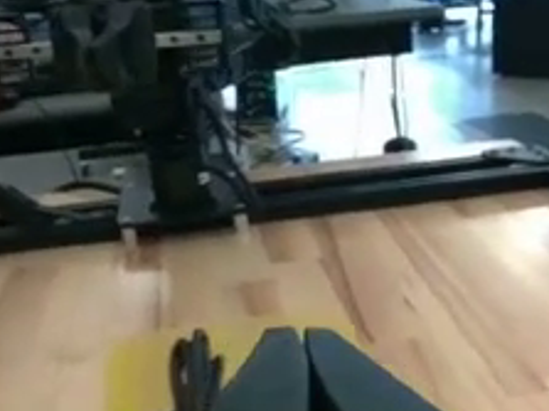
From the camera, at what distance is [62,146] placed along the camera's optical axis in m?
1.091

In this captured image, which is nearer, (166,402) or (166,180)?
(166,402)

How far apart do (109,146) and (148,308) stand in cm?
53.0

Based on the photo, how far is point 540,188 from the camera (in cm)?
80.9

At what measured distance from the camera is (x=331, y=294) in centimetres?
61.5

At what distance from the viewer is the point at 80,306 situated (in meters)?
0.628

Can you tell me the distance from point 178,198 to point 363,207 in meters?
0.182

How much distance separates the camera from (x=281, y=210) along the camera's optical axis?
0.785m

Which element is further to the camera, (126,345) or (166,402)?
(126,345)

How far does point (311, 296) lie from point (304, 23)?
57.3 cm

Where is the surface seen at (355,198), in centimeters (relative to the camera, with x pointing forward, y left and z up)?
(79.2, -7.9, 0.7)

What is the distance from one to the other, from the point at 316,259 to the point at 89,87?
0.790 ft

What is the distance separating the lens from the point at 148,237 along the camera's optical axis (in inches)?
29.80

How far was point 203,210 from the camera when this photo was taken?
761mm

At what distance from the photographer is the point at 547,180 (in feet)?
2.654

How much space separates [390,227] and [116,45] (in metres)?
0.309

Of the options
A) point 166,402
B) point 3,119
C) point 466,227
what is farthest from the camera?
point 3,119

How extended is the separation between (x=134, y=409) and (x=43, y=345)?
5.41 inches

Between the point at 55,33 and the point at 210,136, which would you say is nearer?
the point at 55,33

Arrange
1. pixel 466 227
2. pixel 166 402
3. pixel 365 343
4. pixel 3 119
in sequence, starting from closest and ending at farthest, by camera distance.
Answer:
1. pixel 166 402
2. pixel 365 343
3. pixel 466 227
4. pixel 3 119

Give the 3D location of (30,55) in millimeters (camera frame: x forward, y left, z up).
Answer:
(588, 183, 112)

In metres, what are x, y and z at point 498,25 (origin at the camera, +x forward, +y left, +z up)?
(5.637, -1.545, 1.245)

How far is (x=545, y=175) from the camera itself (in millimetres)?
810
